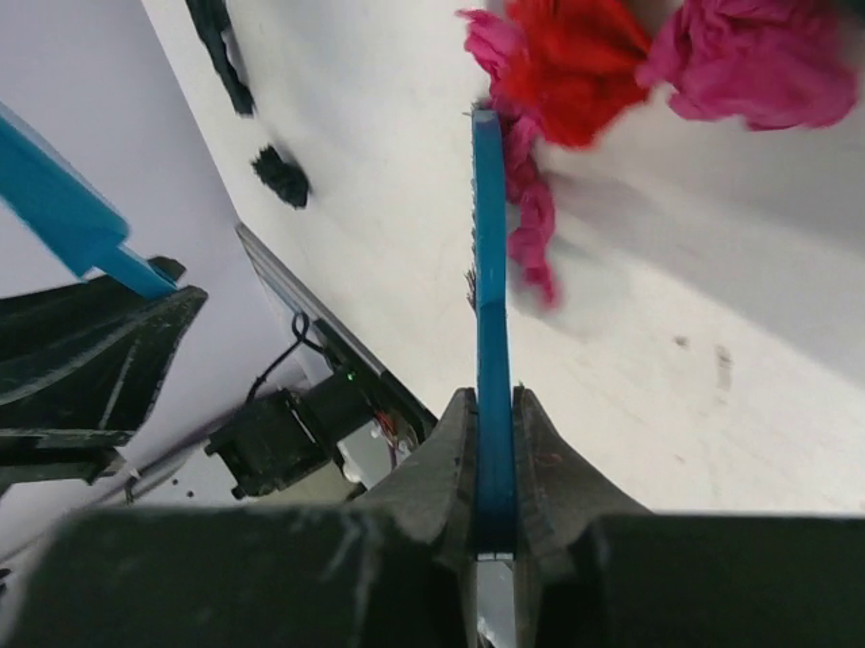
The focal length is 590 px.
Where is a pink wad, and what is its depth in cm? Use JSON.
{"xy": [744, 53], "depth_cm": 11.9}
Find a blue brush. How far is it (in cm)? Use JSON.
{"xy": [75, 222], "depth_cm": 23.5}
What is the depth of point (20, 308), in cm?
26.1
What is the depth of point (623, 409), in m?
0.246
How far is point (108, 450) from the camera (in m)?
0.287
